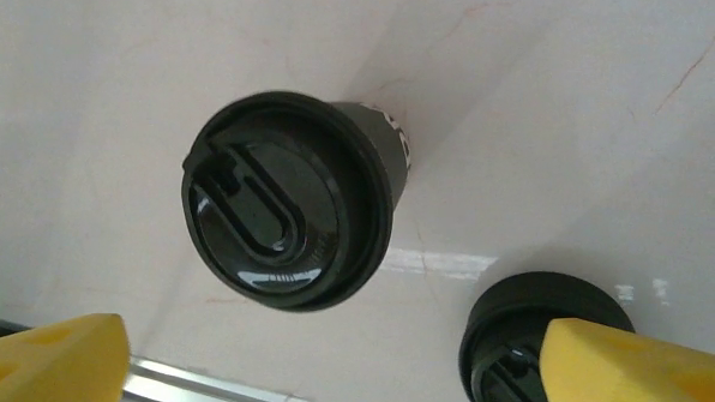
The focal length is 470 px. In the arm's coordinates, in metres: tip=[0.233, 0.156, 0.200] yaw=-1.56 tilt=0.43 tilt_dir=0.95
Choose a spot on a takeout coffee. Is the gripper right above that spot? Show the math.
Takeout coffee: at (289, 199)
Spot straight below the gripper: (450, 161)
Error right in the picture: about -0.042 m
Error up in the picture: about 0.006 m, ignoring height (the point only appears below the landing spot because of the viewpoint)
Picture right, in the arm's axes = (cos(yaw), sin(yaw)) = (cos(-1.56), sin(-1.56)) = (0.011, -1.000)
Picture up, in the arm's axes = (-sin(yaw), cos(yaw)) = (1.000, 0.011)
Move = error right * picture right + error up * picture up = -0.042 * (0.011, -1.000) + 0.006 * (1.000, 0.011) = (0.006, 0.042) m
Goal = tip + move = (0.233, 0.156) + (0.006, 0.042) = (0.239, 0.198) m
Length of the move = sqrt(0.006^2 + 0.042^2) = 0.042 m
Lined up (within 0.02 m)? 0.042 >= 0.02, so no
